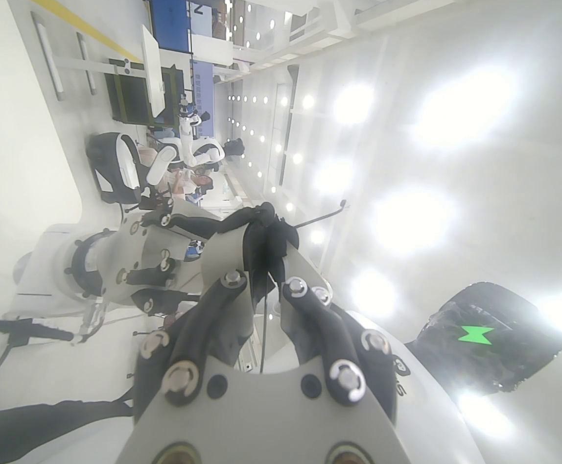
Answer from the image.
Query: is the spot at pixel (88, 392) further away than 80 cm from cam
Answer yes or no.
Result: Yes
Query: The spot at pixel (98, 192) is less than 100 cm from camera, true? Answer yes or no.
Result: No
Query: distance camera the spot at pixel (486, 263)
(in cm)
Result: Its depth is about 345.7 cm.
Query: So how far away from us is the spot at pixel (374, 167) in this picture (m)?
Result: It's 4.474 m away.
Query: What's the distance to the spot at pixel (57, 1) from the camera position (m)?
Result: Its depth is about 1.551 m.
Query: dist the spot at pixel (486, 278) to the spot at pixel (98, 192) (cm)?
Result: Approximately 519.3 cm.
